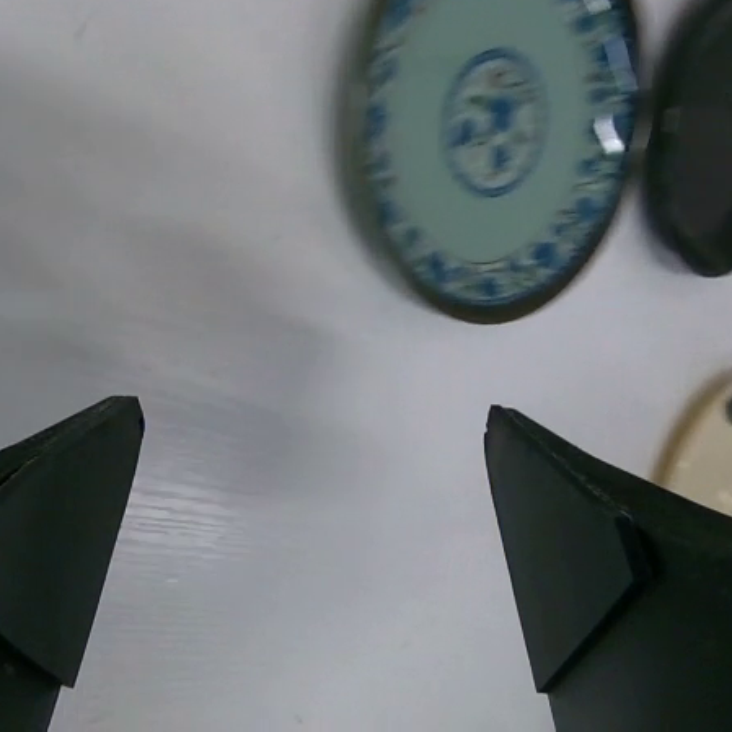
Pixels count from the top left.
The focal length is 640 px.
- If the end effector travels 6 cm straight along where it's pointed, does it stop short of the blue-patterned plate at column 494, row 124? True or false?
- true
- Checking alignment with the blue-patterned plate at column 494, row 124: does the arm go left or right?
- right
